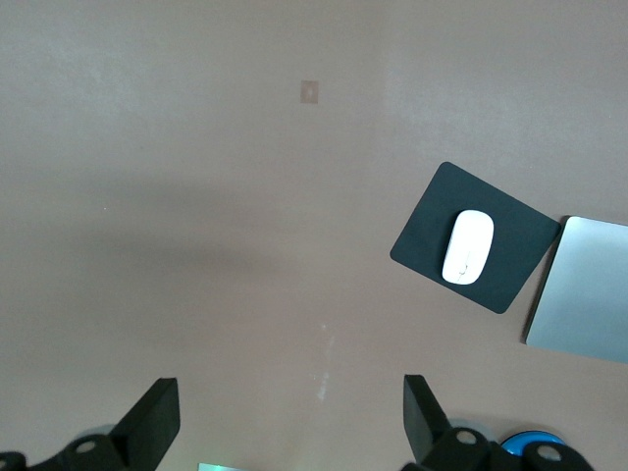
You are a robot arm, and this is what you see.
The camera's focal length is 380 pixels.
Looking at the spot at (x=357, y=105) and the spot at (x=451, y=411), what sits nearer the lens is the spot at (x=357, y=105).
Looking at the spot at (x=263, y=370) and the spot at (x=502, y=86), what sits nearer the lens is the spot at (x=502, y=86).
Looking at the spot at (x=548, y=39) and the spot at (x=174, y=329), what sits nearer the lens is the spot at (x=548, y=39).
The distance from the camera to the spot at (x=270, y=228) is 22.4 inches.
